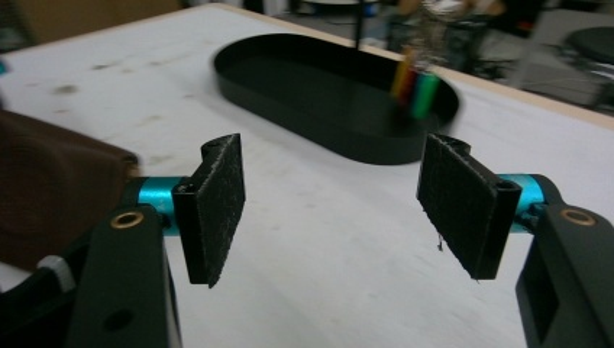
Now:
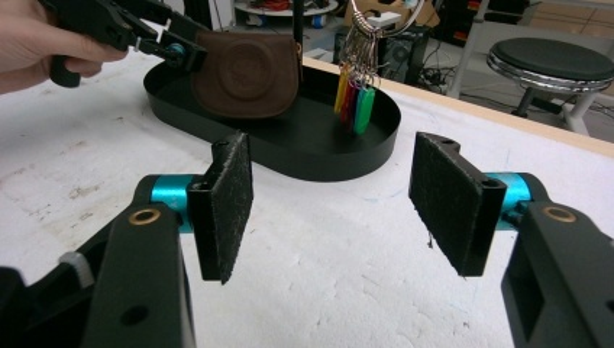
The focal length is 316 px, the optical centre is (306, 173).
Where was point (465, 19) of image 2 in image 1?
[531, 8]
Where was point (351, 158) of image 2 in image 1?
[408, 142]
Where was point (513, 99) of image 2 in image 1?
[582, 96]
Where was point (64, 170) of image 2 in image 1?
[142, 139]
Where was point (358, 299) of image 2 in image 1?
[411, 275]
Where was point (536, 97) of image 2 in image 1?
[612, 96]
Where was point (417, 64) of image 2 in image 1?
[472, 56]
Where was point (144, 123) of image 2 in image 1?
[212, 102]
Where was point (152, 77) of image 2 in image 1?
[221, 58]
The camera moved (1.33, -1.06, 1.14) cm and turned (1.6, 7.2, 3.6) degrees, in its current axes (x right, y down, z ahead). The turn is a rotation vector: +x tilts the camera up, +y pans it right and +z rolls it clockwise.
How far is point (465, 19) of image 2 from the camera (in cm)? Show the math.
In image 1: (531, 8)
Lens distortion: small
With the camera's turn undone = (531, 8) rotated by (-1.6, -7.2, -3.6) degrees = (464, 19)
Disparity in x = 464 - 465 = -1 px, too small to triangulate
Depth ≈ 242.8 cm
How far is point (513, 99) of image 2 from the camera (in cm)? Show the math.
In image 1: (582, 96)
Lens distortion: small
With the camera's turn undone = (582, 96) rotated by (-1.6, -7.2, -3.6) degrees = (513, 98)
Disparity in y = 98 - 99 = -1 px, too small to triangulate
Depth ≈ 176.7 cm
